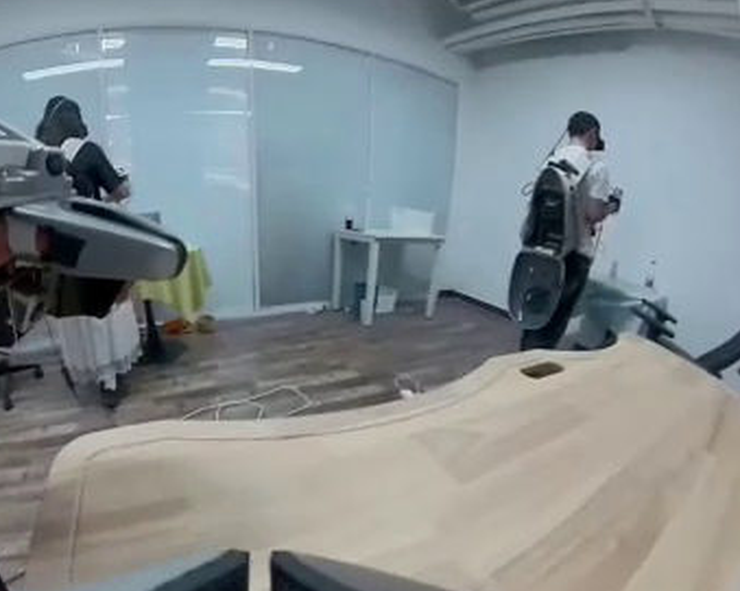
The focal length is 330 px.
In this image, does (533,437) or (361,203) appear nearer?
(533,437)

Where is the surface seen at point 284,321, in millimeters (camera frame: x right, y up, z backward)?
(-721, -212, -2797)

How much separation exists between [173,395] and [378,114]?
2875 millimetres

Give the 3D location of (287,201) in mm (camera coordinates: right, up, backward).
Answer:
(-662, 812, -2784)

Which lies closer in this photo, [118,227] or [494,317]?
[118,227]

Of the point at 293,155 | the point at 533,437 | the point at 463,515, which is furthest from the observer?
the point at 293,155

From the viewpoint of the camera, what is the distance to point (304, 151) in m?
2.748

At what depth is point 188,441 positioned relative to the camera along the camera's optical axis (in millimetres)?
264

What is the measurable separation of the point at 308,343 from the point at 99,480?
88.47 inches

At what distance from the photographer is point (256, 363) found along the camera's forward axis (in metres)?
2.040

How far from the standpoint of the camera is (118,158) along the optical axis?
1.968 meters

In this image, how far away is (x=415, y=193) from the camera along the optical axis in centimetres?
343.4

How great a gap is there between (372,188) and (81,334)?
8.757 ft

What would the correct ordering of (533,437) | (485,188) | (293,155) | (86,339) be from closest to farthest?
(533,437)
(86,339)
(293,155)
(485,188)

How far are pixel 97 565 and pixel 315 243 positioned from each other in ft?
9.823

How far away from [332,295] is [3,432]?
111.58 inches

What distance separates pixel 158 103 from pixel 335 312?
227.9 cm

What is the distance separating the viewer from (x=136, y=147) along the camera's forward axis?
202.7cm

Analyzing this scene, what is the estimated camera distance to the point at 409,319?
3144 mm

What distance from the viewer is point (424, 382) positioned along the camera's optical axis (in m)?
2.069

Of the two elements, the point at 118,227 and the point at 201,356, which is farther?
the point at 201,356

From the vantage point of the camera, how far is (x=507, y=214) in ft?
10.827

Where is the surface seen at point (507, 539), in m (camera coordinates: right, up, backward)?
(0.122, -0.179, -0.220)
